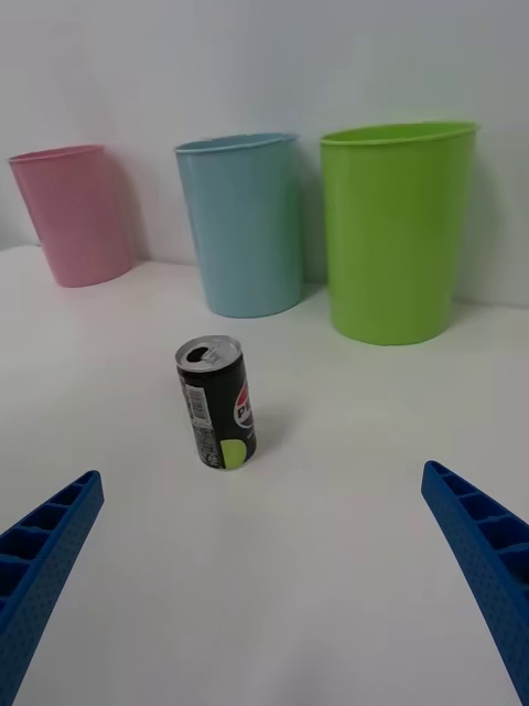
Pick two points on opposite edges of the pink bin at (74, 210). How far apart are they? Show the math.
Physical size ≈ 14.7 cm
Opposite edges: (34, 225), (116, 204)
Apparent size = √((116 - 34)² + (225 - 204)²) = 85 px
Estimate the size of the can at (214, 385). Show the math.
Physical size ≈ 11.2 cm
Opposite edges: (204, 336), (231, 468)
Apparent size = √((231 - 204)² + (468 - 336)²) = 135 px
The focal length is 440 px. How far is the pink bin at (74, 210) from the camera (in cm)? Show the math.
Depth = focal length · physical size / apparent size = 440 · 14.7 / 85 = 76.1 cm
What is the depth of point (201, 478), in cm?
36.3
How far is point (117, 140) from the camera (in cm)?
76.9
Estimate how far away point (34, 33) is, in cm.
74.3
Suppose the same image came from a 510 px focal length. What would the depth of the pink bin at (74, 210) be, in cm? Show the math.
Depth = focal length · physical size / apparent size = 510 · 14.7 / 85 = 88.2 cm
